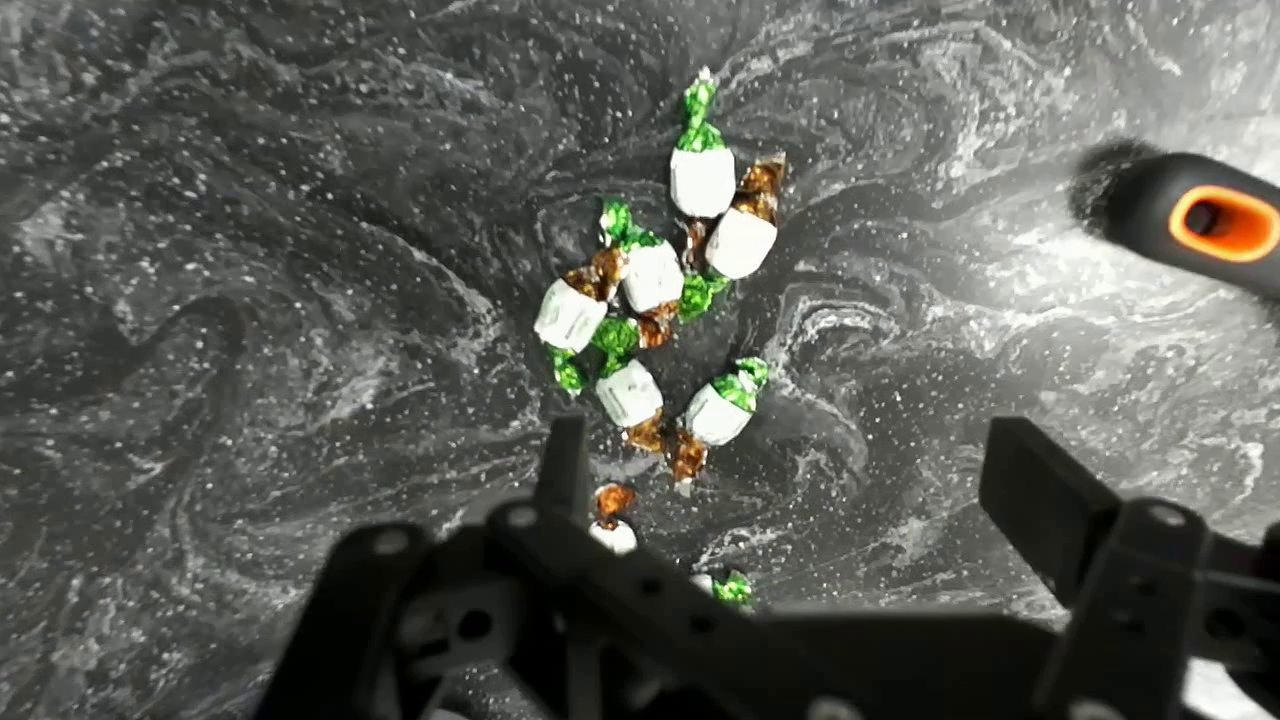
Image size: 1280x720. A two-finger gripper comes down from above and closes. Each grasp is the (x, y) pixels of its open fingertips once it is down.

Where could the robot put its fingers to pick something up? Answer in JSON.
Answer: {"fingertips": [[664, 385], [752, 433]]}

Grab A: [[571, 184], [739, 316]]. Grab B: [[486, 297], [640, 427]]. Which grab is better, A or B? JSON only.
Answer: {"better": "A", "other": "slips"}

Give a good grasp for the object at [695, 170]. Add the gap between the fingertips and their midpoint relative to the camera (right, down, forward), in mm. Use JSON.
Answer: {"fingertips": [[574, 211], [726, 311]], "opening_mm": 65, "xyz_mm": [3, -34, 257]}

